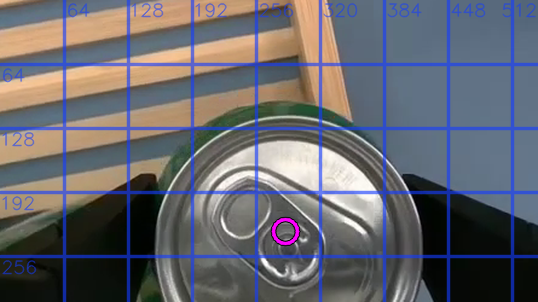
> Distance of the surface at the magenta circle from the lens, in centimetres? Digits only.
9
